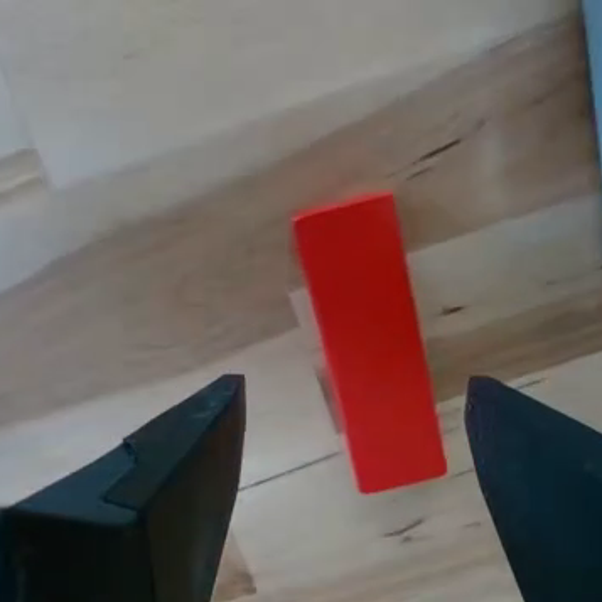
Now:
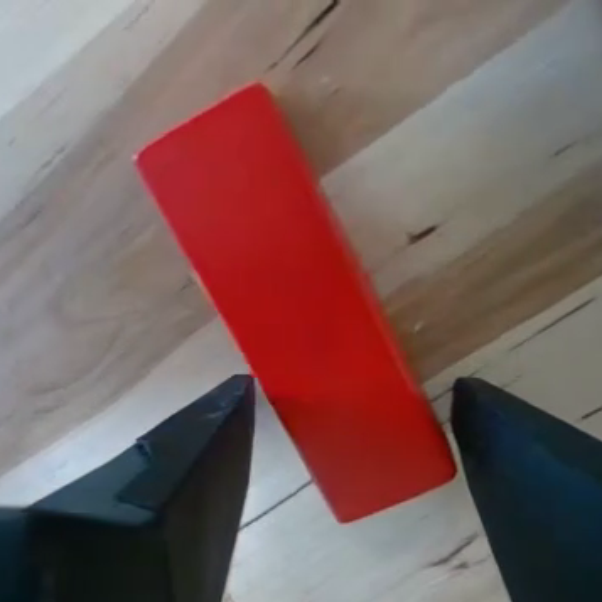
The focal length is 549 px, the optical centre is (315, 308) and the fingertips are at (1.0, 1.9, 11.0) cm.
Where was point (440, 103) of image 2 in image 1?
[491, 231]
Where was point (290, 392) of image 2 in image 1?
[350, 396]
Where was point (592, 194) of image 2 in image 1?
[561, 314]
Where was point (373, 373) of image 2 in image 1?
[409, 395]
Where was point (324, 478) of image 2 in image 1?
[357, 457]
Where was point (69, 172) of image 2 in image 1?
[220, 198]
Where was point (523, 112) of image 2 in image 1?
[537, 252]
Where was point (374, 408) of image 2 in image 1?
[402, 418]
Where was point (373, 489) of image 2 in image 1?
[387, 472]
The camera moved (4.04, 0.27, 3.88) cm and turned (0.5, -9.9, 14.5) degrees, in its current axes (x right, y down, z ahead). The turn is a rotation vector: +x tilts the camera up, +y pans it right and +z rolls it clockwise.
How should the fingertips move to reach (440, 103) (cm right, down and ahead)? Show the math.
Same point in image 1: (491, 231)
Lens distortion: small
Without the rotation = (491, 231) rotated by (-0.5, 9.9, -14.5) degrees = (574, 174)
Parallax in x = 574 - 440 = 134 px
Pixels from centre = 574 - 315 = 259 px
Depth = (focal length * move right - pixels from centre * move ahead) / parallax = (549 * 4.04 - 259 * 3.88) / 134 = (2217.96 - 1004.92) / 134 = 1213.04 / 134 = 9.1 cm
Right of the camera = (x - centre x) * depth / focal length = (440 - 315) * 9.1 / 549 = 2.1 cm
Down from the camera = (y - centre y) * depth / focal length = (103 - 308) * 9.1 / 549 = -3.4 cm
Offset = (right, down, depth) - fingertips = (2.1, -3.4, 9.1) - (1.0, 1.9, 11.0) = (1.1, -5.3, -1.9) cm
Between the fingers? no
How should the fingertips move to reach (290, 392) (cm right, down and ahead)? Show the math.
Same point in image 1: (350, 396)
Lens distortion: small
Without the rotation = (350, 396) rotated by (-0.5, 9.9, -14.5) degrees = (469, 379)
Parallax in x = 469 - 290 = 179 px
Pixels from centre = 469 - 315 = 154 px
Depth = (focal length * move right - pixels from centre * move ahead) / parallax = (549 * 4.04 - 154 * 3.88) / 179 = (2217.96 - 597.52) / 179 = 1620.44 / 179 = 9.1 cm
Right of the camera = (x - centre x) * depth / focal length = (290 - 315) * 9.1 / 549 = -0.4 cm
Down from the camera = (y - centre y) * depth / focal length = (392 - 308) * 9.1 / 549 = 1.4 cm
Offset = (right, down, depth) - fingertips = (-0.4, 1.4, 9.1) - (1.0, 1.9, 11.0) = (-1.4, -0.5, -1.9) cm
Between the fingers? maybe
